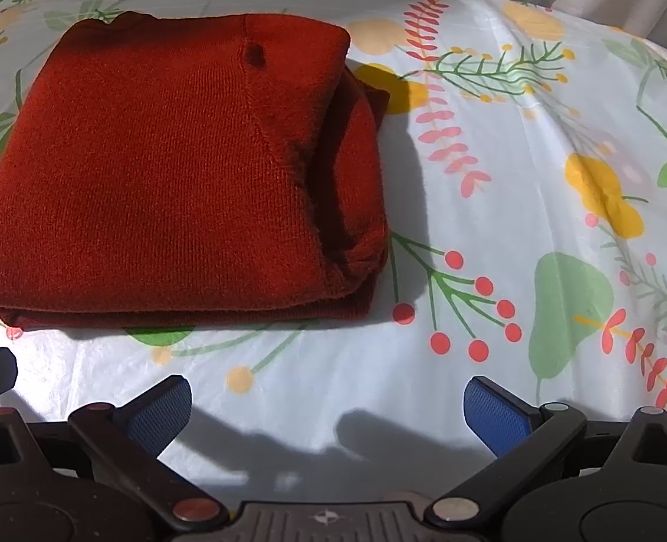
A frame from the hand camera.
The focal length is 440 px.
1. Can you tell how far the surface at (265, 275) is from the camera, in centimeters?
About 20.2 cm.
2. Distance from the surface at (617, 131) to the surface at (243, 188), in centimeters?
Roughly 34.1 cm.
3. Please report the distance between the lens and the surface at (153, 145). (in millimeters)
Estimated at 224 mm.
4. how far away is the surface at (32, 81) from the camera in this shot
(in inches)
12.5 in.
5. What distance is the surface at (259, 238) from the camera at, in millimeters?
Close to 204 mm.
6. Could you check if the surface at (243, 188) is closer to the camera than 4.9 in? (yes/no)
no
